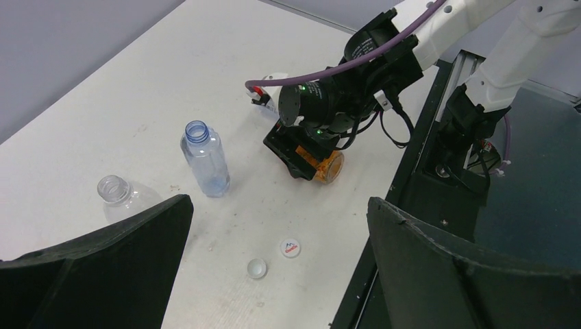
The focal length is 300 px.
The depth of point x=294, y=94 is 340 millimeters.
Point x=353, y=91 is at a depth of 354 millimeters.
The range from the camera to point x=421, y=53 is 316 millimeters.
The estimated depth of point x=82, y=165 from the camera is 557 millimeters.
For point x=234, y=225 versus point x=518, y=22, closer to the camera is point x=518, y=22.
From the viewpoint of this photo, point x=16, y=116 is 584 millimeters away.
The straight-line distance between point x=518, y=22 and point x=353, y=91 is 247 millimeters.
